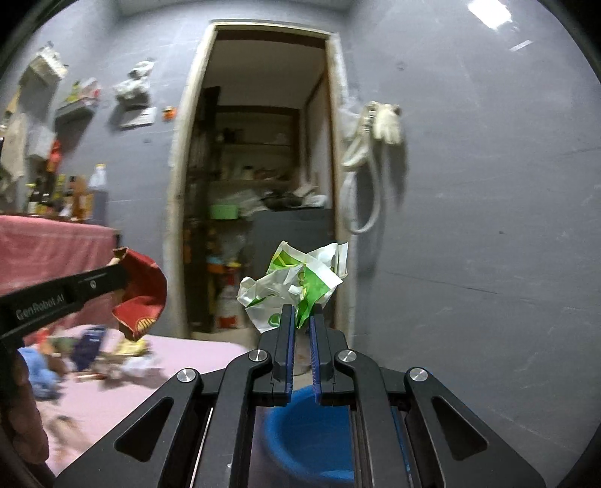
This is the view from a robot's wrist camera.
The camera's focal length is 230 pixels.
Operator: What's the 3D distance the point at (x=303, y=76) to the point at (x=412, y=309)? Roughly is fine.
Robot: 2.0 m
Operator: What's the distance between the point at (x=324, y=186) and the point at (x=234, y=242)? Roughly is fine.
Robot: 0.9 m
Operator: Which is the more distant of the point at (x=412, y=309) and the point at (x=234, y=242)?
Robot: the point at (x=234, y=242)
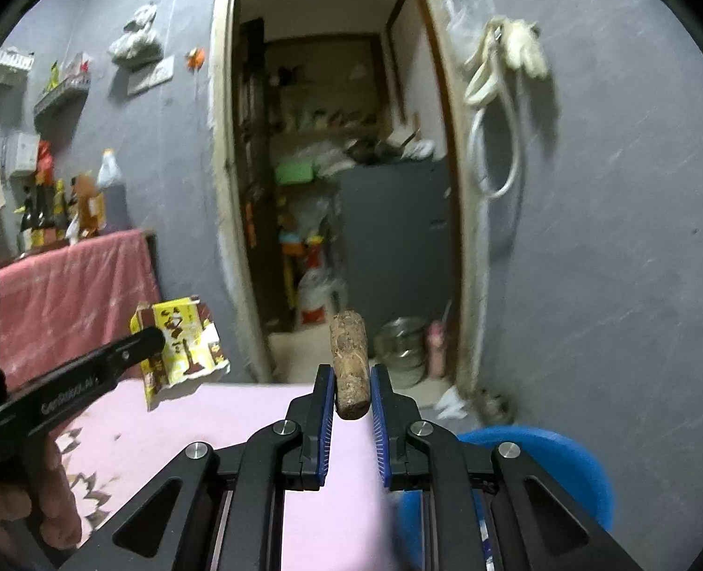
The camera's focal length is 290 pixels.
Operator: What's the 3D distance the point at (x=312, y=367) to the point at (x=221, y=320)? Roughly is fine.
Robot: 0.6 m
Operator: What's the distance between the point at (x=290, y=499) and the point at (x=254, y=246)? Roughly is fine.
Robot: 1.5 m
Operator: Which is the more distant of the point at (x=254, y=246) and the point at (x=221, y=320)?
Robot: the point at (x=254, y=246)
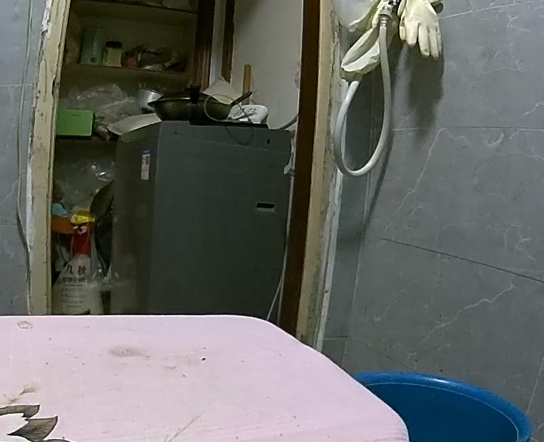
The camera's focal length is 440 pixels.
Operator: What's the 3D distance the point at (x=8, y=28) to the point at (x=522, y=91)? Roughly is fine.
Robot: 1.1 m
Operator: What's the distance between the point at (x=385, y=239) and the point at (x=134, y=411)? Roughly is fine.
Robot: 1.0 m
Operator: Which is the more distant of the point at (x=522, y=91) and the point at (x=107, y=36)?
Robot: the point at (x=107, y=36)
